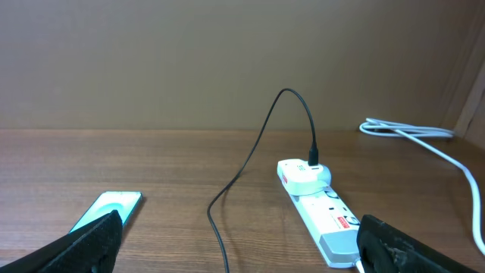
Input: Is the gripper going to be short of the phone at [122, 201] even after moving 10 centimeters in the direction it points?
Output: Yes.
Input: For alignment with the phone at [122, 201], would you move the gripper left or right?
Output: Left.
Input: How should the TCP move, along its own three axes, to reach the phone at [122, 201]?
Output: 18.2 centimeters to the left / 17.6 centimeters down / 22.7 centimeters forward.
